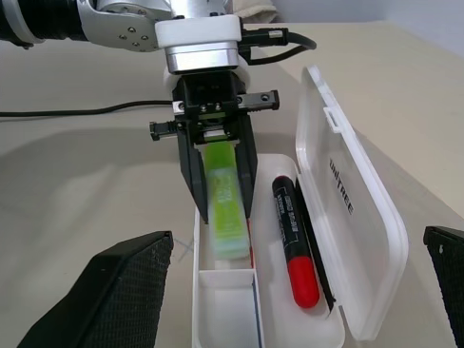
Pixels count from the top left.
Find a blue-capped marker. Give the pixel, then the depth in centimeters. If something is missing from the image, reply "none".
none
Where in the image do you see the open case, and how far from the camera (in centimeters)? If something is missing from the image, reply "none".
353,225, 21 cm
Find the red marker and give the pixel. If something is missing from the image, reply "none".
293,239
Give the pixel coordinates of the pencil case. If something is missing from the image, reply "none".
265,339
